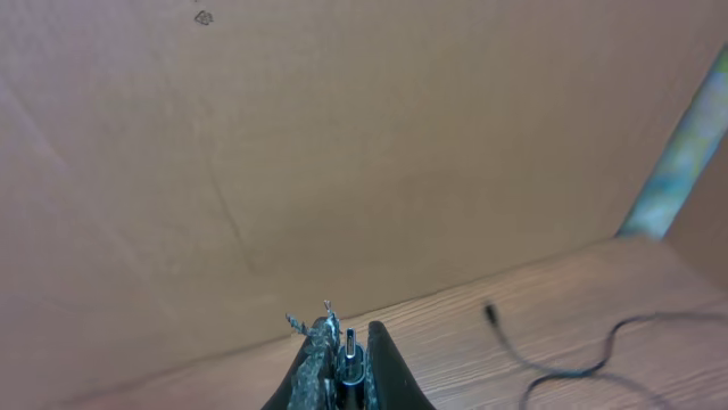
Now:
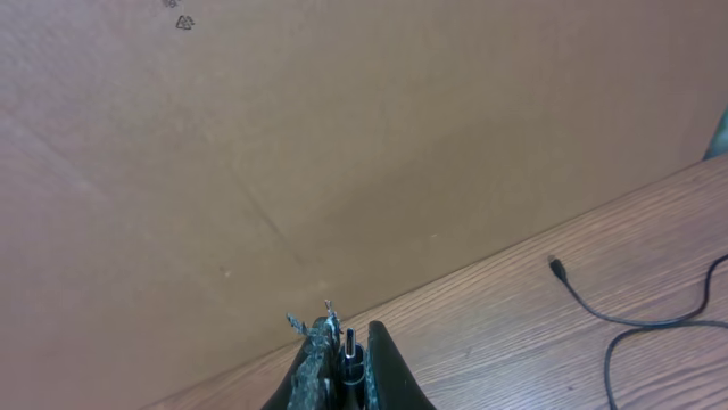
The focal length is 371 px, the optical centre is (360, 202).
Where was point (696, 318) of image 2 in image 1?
[599, 371]
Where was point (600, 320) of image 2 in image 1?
[520, 365]
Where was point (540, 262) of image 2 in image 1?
[477, 305]
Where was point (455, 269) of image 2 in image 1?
[398, 301]
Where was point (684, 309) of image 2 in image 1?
[589, 362]
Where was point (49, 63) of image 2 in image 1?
[52, 21]
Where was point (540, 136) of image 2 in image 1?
[494, 190]
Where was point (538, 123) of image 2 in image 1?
[494, 179]
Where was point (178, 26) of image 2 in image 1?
[196, 20]
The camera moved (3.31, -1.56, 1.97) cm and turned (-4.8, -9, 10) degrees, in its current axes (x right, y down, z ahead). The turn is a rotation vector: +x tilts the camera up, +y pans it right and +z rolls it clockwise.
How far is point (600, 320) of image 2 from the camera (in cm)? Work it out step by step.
Same point in image 1: (520, 365)
Lens distortion: small
Corrected for the turn = (520, 365) rotated by (4.8, 9, -10) degrees = (614, 305)
Disparity in y = 305 - 320 = -15 px
Pixels from centre = 305 - 202 = 103 px
Depth = (focal length · move down - pixels from centre · move ahead) / disparity = (371 · (-1.56) - 103 · 1.97) / (-15) = (-578.76 - 202.91) / (-15) = -781.67 / (-15) = 52.1 cm
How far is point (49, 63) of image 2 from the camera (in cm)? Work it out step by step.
Same point in image 1: (52, 21)
Lens distortion: small
Corrected for the turn = (52, 21) rotated by (4.8, 9, -10) degrees = (105, 53)
Disparity in x = 105 - 49 = 56 px
Pixels from centre = 105 - 360 = -255 px
Depth = (focal length · move right - pixels from centre · move ahead) / disparity = (371 · 3.31 - (-255) · 1.97) / 56 = (1228.01 - (-502.35)) / 56 = 1730.36 / 56 = 30.9 cm
